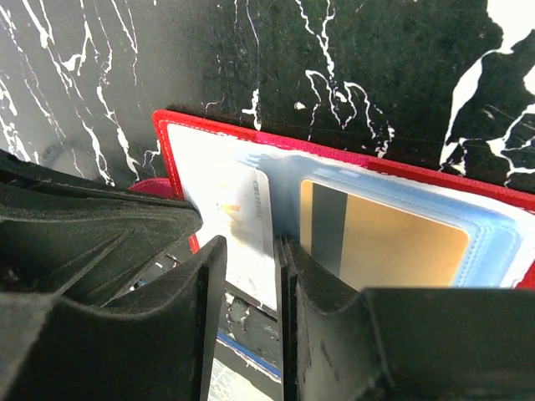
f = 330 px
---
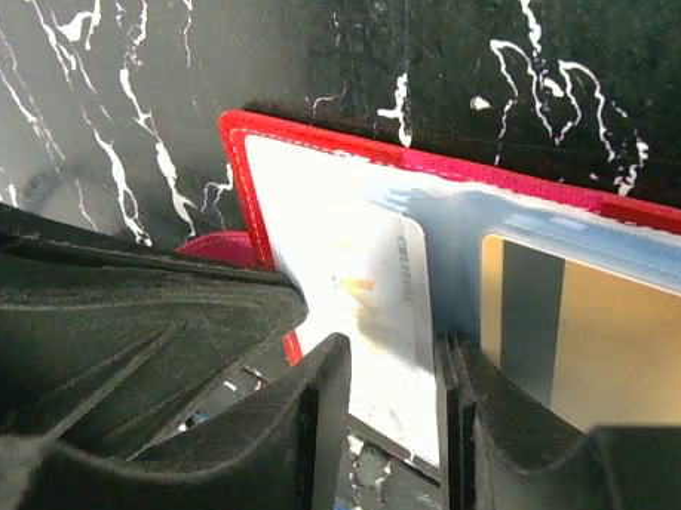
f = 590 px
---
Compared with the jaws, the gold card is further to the right in the image.
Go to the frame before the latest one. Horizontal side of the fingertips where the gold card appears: right
